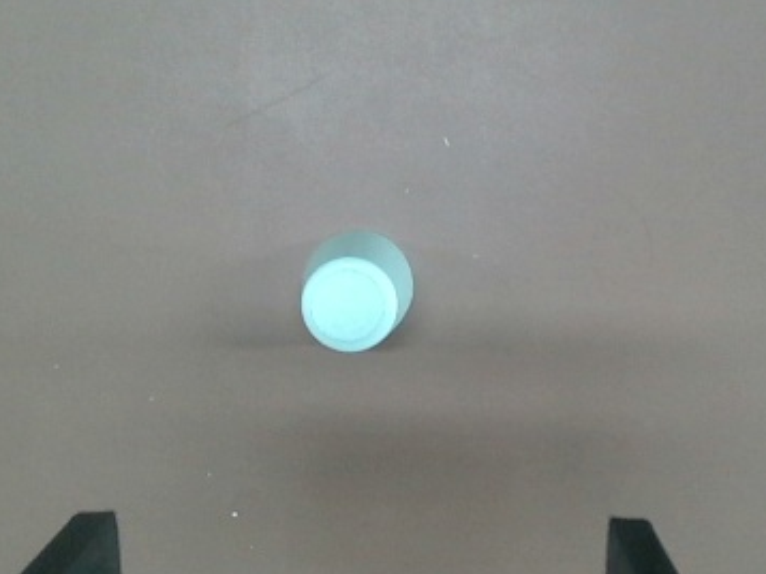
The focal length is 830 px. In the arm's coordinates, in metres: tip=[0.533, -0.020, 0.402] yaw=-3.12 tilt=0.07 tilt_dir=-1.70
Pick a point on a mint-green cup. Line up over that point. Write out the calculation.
Mint-green cup: pixel (354, 300)
Spot straight below the gripper: (398, 309)
Error right in the image ≈ -0.025 m
Error up in the image ≈ 0.008 m
Image right, in the arm's axes = (cos(yaw), sin(yaw)) = (cos(-3.12), sin(-3.12)) = (-1.000, -0.022)
Image up, in the arm's axes = (-sin(yaw), cos(yaw)) = (0.022, -1.000)
Move = error right × image right + error up × image up = -0.025 × (-1.000, -0.022) + 0.008 × (0.022, -1.000) = (0.025, -0.007) m
Target = tip + move = (0.533, -0.020) + (0.025, -0.007) = (0.558, -0.027) m
Length of the move = √(0.025² + (-0.007)²) = 0.026 m
Lined up already (within 0.02 m)? 0.026 ≥ 0.02, so no
